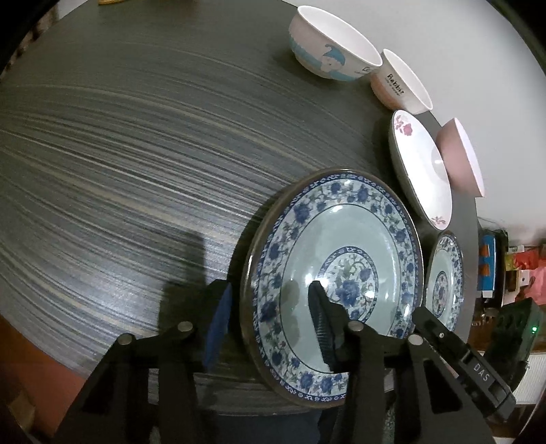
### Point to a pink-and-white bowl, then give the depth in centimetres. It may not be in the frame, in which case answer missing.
[399, 85], 18.6cm

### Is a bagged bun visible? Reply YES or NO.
NO

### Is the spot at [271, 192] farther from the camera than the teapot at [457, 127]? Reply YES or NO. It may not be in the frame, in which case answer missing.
missing

